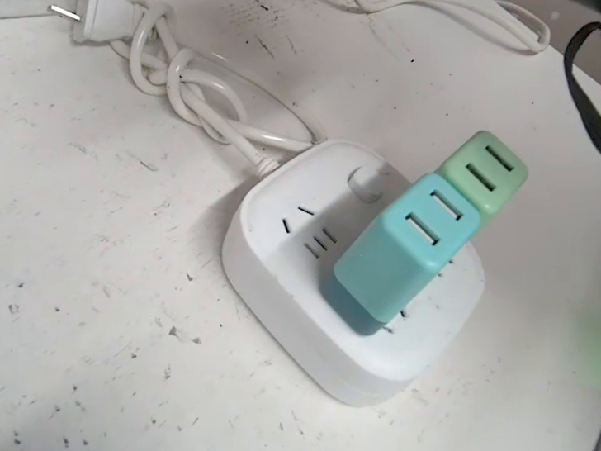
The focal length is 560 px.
To find the green plug near column 485, row 170 in a copy of this photo rotated 180 degrees, should you look on the right or left?

left

Scanning the photo from the right edge inward, does the green plug near column 485, row 170 show up later than the white square socket?

no

